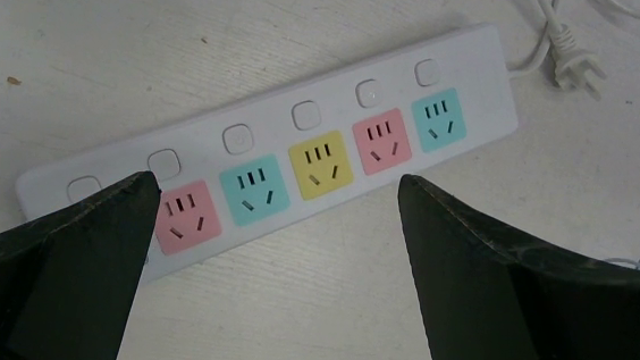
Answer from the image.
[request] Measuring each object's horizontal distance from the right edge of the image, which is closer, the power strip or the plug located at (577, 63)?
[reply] the plug
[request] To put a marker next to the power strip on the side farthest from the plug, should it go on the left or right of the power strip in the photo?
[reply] left
